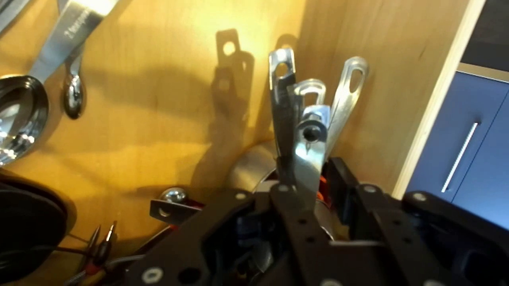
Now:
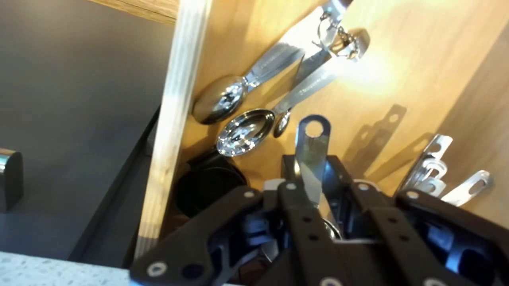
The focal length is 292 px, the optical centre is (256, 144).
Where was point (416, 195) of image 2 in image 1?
on the gripper
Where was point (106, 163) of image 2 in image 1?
out of view
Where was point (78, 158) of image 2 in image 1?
out of view
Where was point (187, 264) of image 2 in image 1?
on the gripper
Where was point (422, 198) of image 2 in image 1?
on the gripper
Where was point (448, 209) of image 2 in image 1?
on the gripper
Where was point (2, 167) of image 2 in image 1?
out of view
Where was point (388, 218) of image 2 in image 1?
on the gripper
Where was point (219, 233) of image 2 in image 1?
on the gripper
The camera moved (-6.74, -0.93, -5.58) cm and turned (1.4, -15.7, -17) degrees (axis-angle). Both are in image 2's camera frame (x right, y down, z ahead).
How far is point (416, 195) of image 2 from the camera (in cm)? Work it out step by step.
Match in image 1: it moves with the camera, so can't triangulate
Estimated depth ≈ 11.9 cm
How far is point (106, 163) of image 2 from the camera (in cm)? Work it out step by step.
Match in image 1: out of view, so can't triangulate
Estimated depth ≈ 22.8 cm
